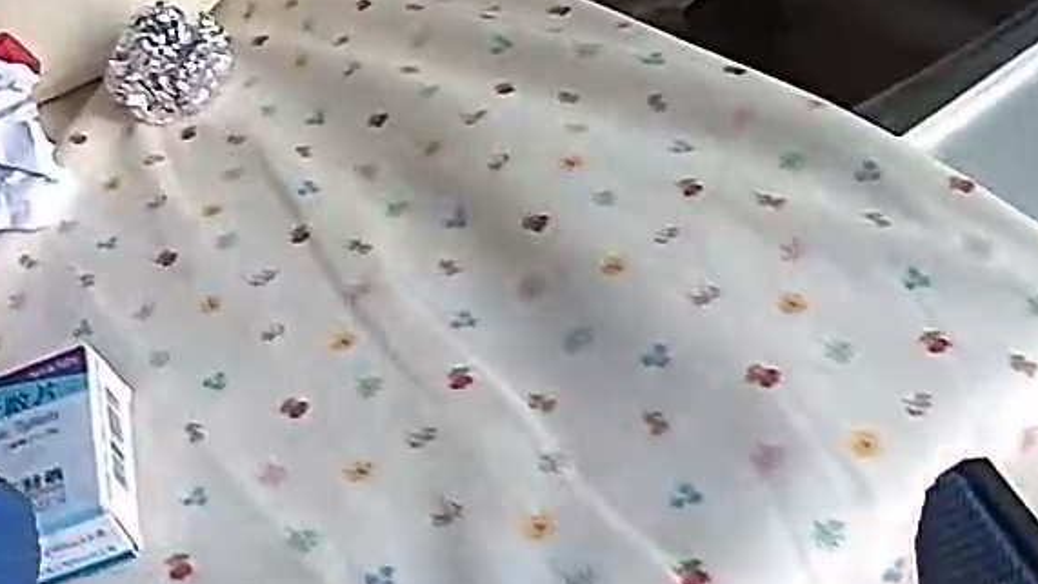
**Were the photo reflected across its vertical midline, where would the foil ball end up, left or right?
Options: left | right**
right

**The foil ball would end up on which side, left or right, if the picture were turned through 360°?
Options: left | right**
left

